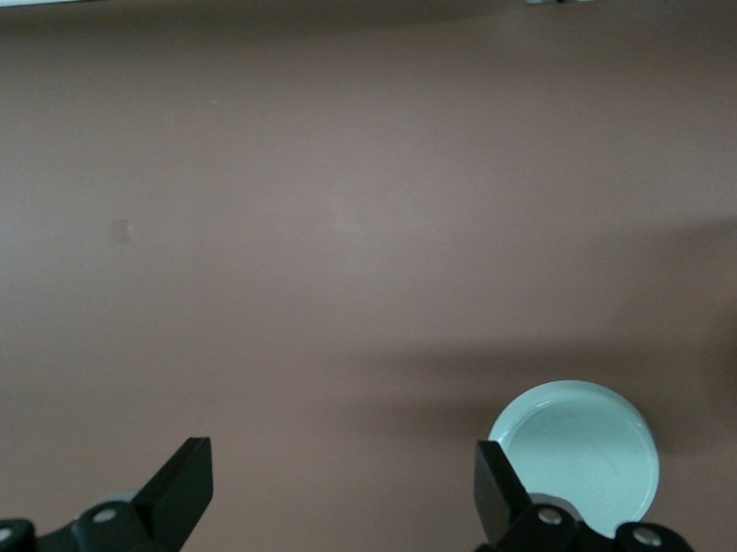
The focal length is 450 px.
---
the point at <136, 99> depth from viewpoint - 0.54 metres.
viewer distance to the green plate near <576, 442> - 0.46 metres.
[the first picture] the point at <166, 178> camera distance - 0.54 metres.
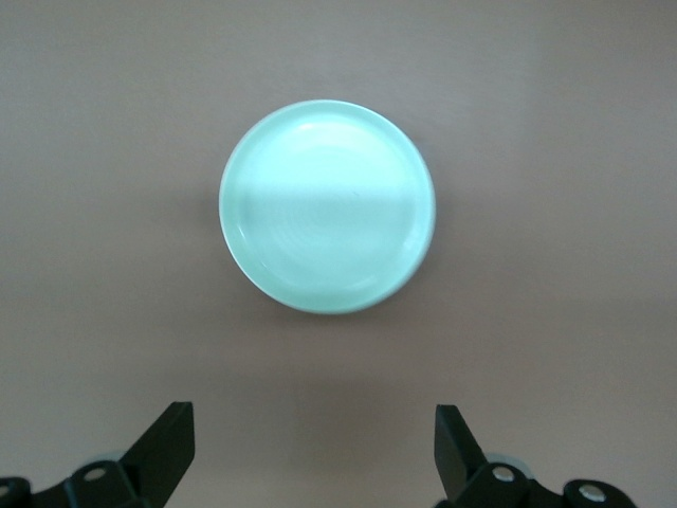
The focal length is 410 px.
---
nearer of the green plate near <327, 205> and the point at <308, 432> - The green plate near <327, 205>.
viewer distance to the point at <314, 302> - 0.38 metres.
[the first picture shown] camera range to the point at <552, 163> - 0.48 metres.
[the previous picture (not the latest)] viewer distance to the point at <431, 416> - 0.51 metres.
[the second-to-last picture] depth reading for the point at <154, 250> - 0.54 metres.
